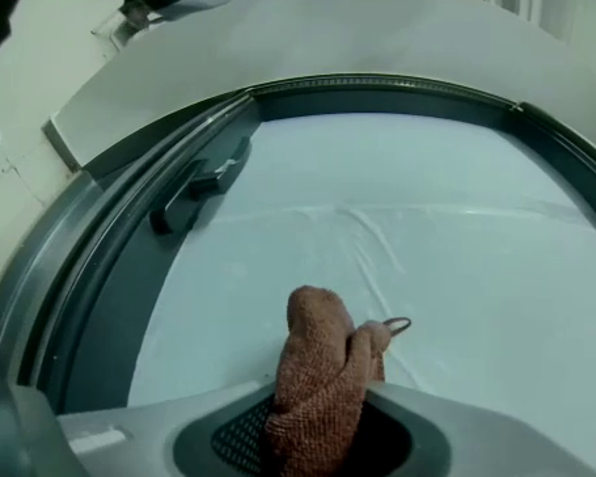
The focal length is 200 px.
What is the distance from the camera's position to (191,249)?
21.0 cm

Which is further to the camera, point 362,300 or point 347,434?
point 362,300

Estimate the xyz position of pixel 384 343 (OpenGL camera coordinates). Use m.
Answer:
(0.051, -0.062, -0.100)

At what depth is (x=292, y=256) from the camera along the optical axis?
178 millimetres

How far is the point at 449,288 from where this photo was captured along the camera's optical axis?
0.422ft

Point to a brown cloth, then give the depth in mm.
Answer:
(318, 385), 65 mm

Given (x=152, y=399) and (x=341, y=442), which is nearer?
(x=341, y=442)

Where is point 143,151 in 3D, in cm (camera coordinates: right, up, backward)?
(-59.0, 35.3, -65.1)

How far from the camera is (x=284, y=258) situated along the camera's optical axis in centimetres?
17.7

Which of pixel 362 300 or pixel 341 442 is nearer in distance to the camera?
pixel 341 442

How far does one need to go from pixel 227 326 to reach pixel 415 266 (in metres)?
0.162

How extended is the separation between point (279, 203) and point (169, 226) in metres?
0.121

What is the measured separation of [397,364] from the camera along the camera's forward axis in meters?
0.101

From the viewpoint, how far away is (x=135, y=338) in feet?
0.441

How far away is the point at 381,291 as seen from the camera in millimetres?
139

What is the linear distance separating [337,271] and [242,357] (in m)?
0.098

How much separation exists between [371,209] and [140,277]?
0.780 feet

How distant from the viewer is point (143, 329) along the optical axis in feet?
0.476
